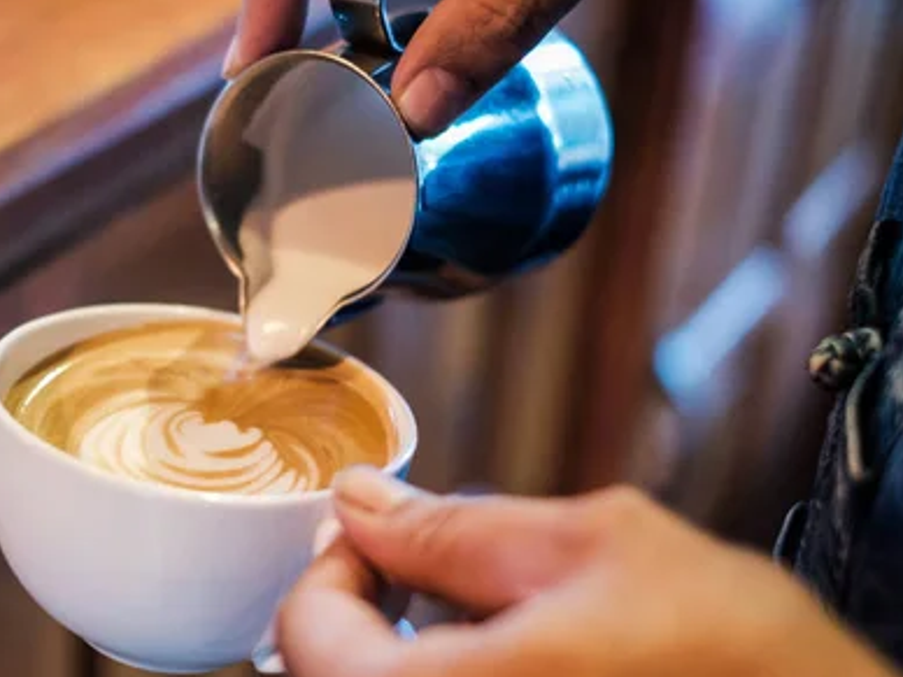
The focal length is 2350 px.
Along the camera's viewing axis, the stainless steel milk pitcher at column 454, row 170 is 23 in out.
From the viewpoint of this photo, the white coffee cup at column 140, row 529 is 21 in away.
